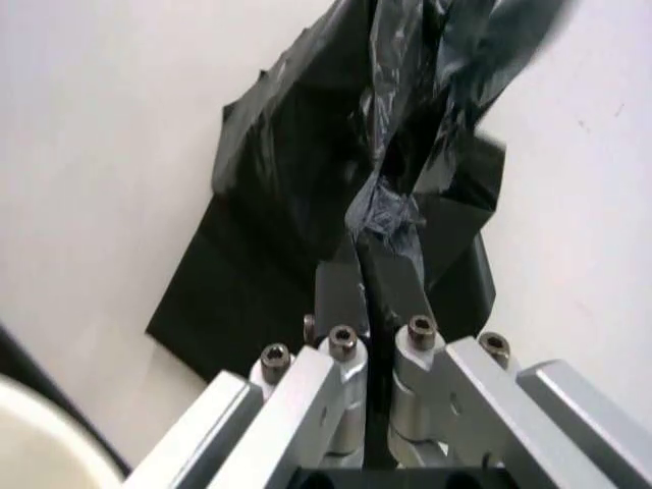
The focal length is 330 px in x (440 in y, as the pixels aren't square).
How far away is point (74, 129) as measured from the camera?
0.432m

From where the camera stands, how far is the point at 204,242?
15.14 inches

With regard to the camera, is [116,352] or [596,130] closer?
[596,130]

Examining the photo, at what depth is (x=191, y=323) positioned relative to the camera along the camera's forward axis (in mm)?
393

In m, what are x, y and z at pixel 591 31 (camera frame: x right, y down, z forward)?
(0.290, -0.173, 0.356)

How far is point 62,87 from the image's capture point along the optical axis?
431 mm

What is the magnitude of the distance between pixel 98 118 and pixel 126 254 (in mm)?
137

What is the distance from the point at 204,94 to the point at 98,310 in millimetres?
261

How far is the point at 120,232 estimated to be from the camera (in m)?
0.433

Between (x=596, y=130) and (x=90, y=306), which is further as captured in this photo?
(x=90, y=306)

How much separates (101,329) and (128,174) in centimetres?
16.2

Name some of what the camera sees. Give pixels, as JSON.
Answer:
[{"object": "garbage bag", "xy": [382, 218]}]

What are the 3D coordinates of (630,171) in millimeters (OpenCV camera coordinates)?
(334, -60, 358)

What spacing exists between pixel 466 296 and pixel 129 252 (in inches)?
16.35

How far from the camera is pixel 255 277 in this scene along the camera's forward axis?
383 mm

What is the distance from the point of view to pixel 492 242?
0.378m

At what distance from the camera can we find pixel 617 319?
0.366 metres
